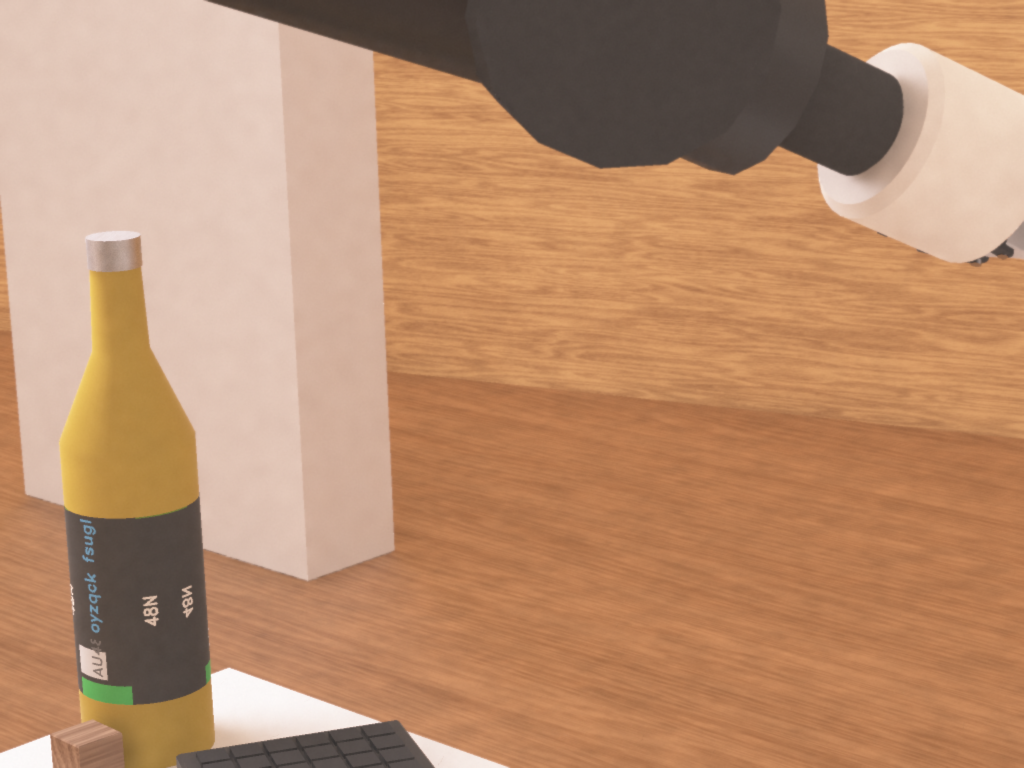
(1) How far is the point at x=727, y=721 to the bottle at x=135, y=529?
Solution: Close to 1.76 metres.
(2) Of the bottle at x=135, y=529 and the point at x=486, y=350, which one is farther from the camera?
Solution: I think the point at x=486, y=350.
(3) How far would I have to move to get from the point at x=402, y=624 to the point at x=177, y=550 in a straight line?
Solution: My estimate is 2.03 metres.
